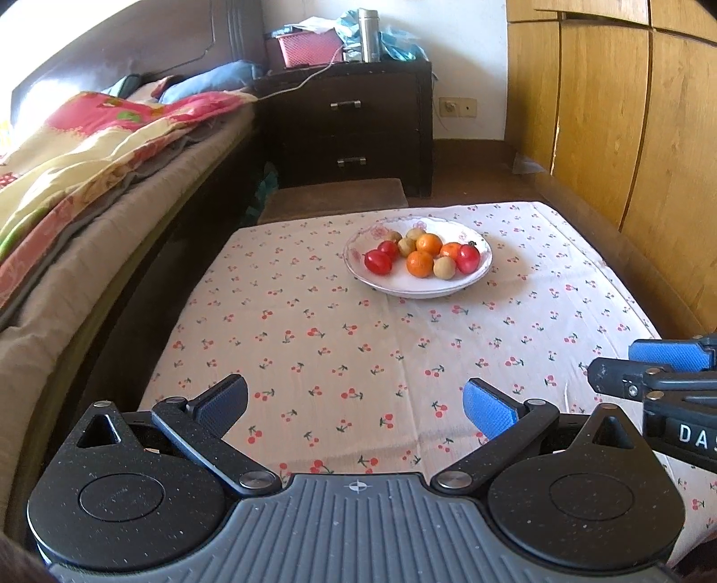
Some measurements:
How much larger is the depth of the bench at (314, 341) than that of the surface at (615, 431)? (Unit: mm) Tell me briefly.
Looks like 276 mm.

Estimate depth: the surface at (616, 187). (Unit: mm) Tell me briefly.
693 mm, roughly.

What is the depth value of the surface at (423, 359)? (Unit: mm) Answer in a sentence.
That's 318 mm.

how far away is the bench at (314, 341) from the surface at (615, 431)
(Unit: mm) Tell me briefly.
Looks like 301 mm.

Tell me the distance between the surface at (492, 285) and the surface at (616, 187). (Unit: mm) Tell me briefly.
Around 709 mm, point to point.

